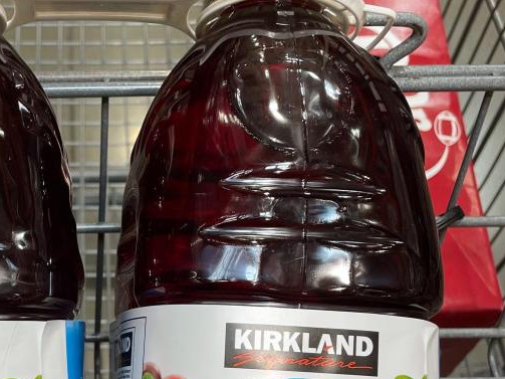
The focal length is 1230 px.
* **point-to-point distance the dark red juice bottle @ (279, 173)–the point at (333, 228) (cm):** 3.3
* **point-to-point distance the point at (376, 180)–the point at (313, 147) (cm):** 3.3
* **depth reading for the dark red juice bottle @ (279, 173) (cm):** 53.1
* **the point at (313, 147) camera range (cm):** 53.4
